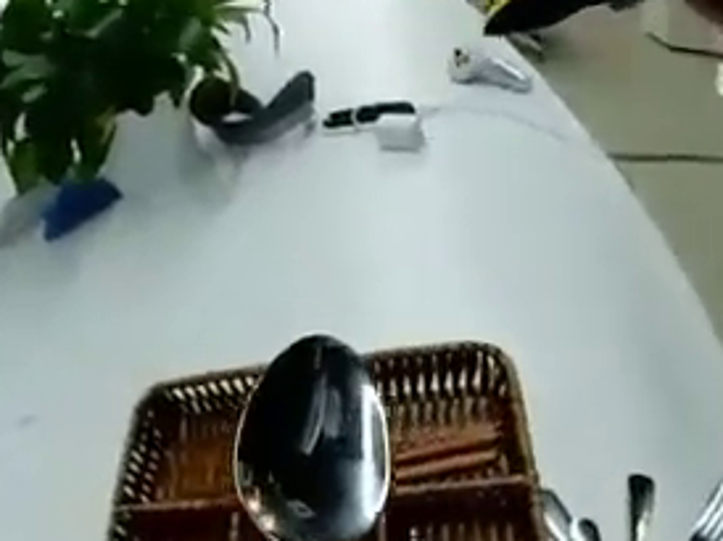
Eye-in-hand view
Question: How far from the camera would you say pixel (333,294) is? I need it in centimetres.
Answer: That's 47.6 centimetres.

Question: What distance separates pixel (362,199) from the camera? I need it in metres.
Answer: Its depth is about 0.579 metres.

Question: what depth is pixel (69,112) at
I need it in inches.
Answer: It's roughly 20.9 inches from the lens.

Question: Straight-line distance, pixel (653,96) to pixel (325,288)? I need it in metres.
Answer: My estimate is 2.502 metres.

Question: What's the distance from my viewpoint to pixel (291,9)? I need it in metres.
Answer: It's about 1.349 metres away.

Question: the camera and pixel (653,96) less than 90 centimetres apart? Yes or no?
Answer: No

